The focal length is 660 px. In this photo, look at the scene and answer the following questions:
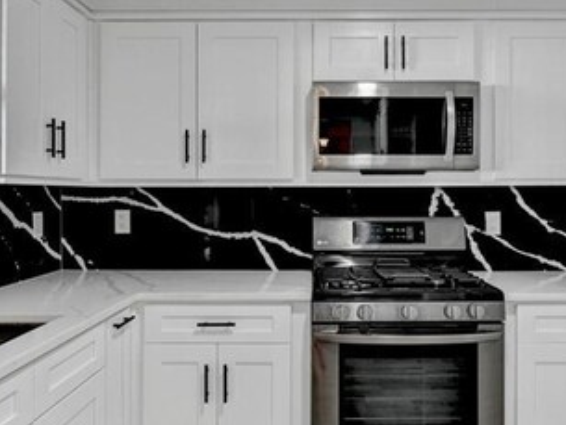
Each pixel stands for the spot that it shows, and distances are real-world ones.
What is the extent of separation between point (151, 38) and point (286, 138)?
2.56 ft

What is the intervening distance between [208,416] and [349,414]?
0.57 m

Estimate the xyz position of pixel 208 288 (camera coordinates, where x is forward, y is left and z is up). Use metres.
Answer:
(2.78, 0.31, -0.31)

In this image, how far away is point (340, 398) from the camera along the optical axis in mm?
2636

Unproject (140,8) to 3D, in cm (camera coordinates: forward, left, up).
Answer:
(302, 65, 94)

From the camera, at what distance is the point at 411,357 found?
2607 mm

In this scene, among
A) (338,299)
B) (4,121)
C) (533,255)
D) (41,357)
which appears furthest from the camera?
(533,255)

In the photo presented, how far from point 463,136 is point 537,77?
47 cm

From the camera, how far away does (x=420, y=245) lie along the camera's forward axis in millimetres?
3238

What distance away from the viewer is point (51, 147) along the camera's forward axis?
2.60m

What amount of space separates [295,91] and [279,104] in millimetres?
98

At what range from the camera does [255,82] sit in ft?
9.90

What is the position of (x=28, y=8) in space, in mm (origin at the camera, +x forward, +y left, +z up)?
(2356, 905, 730)

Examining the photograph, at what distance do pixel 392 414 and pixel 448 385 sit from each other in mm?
250

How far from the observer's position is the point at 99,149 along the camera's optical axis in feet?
10.1

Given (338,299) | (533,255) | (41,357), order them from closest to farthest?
(41,357) < (338,299) < (533,255)

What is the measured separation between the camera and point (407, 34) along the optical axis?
2.96 meters

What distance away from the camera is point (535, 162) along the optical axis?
2981 millimetres

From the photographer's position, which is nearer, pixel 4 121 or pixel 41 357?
pixel 41 357

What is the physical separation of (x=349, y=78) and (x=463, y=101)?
1.71ft

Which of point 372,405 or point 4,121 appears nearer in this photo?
point 4,121

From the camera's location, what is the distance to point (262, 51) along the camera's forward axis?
301 cm
